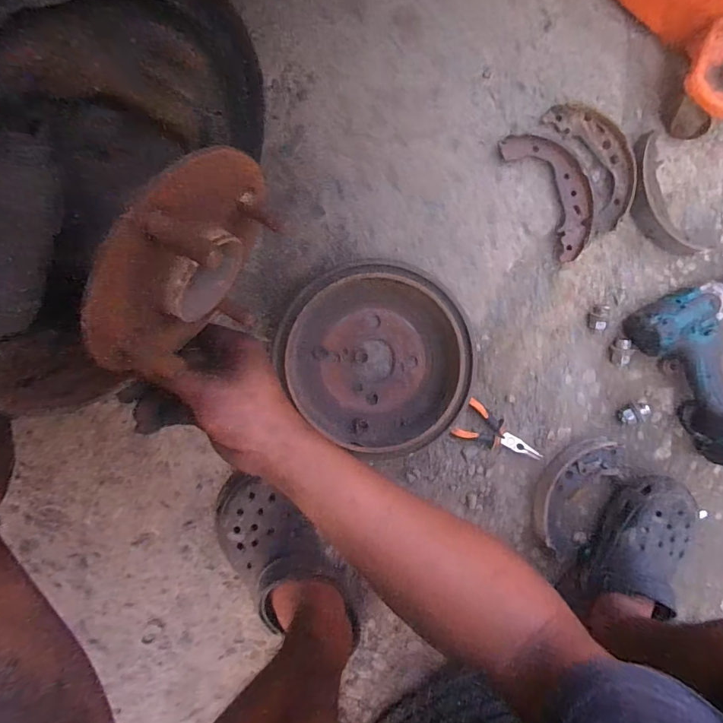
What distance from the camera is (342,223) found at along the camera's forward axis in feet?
1.793

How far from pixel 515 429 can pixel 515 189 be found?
0.320m

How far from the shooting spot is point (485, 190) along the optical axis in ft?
1.804

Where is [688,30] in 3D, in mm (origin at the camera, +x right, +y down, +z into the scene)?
(389, -394, 490)

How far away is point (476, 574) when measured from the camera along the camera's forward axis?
28.3 cm

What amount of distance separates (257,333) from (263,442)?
285 mm

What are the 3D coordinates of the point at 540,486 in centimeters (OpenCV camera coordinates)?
(24.8, 17.3, 58.2)

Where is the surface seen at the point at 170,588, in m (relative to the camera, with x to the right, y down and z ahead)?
(-0.247, 0.295, 0.565)

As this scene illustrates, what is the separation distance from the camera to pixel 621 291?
57.5 cm

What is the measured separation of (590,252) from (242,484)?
53.7 centimetres

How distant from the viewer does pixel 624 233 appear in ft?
1.849

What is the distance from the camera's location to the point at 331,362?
0.540 metres

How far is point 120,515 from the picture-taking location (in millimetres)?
557

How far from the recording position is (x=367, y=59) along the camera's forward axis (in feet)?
1.782

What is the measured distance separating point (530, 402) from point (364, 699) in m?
0.459

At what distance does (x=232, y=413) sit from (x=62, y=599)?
48.9 centimetres

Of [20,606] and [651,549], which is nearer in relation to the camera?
[20,606]

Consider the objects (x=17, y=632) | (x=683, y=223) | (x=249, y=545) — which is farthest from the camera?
(x=683, y=223)

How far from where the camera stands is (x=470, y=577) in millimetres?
283

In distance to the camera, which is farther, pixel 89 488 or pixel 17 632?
pixel 89 488

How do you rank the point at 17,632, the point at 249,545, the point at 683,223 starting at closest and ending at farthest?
1. the point at 17,632
2. the point at 249,545
3. the point at 683,223

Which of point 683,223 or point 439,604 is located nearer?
point 439,604

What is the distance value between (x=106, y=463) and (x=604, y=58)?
0.832 m
